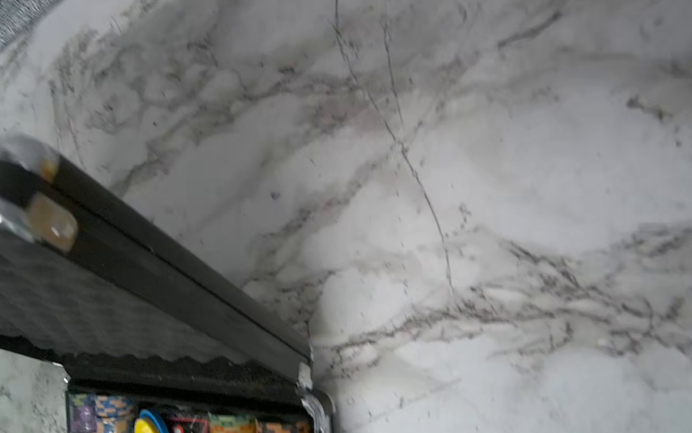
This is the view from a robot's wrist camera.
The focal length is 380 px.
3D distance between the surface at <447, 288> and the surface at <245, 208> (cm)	16
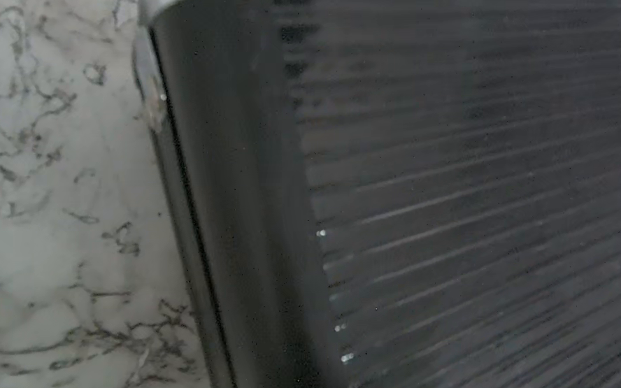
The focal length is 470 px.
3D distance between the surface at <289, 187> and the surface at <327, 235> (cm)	1
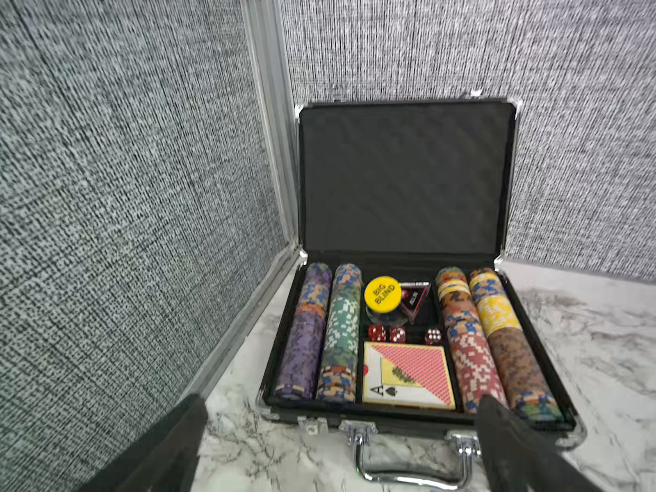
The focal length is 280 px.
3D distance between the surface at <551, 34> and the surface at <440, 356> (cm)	38
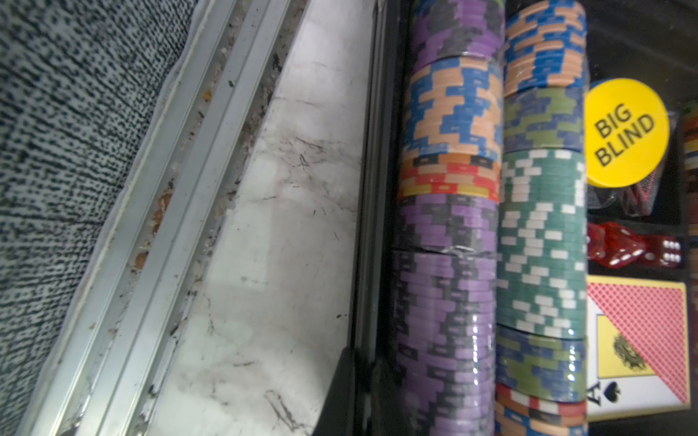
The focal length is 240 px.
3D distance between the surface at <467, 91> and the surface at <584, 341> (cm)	9
